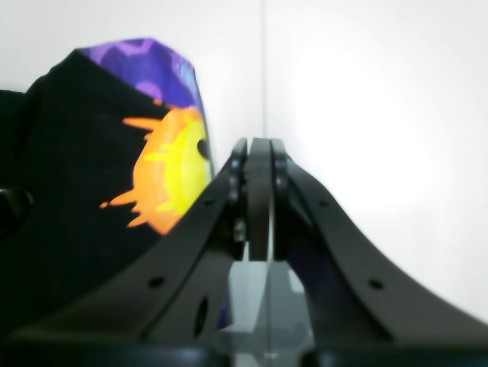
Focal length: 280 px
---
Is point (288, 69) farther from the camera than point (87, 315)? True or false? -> True
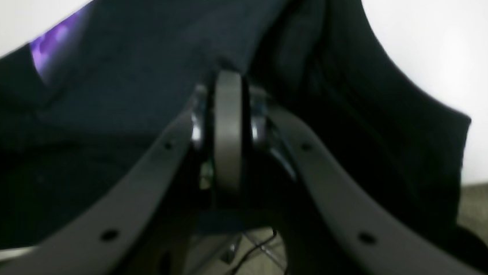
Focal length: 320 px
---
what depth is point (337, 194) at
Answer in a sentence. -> Point (337, 194) has a depth from the camera of 6.9 cm.
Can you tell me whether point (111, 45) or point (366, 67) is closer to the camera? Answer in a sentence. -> Between point (111, 45) and point (366, 67), the one closer to the camera is point (366, 67).
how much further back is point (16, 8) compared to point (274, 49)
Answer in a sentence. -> The depth gap between point (274, 49) and the farther point (16, 8) is 7.9 cm.
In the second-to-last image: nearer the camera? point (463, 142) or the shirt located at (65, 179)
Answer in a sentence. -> Looking at point (463, 142) and the shirt located at (65, 179), the camera sits closer to point (463, 142).
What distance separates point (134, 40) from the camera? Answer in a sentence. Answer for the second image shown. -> Looking through the camera, point (134, 40) is about 22.4 cm away.
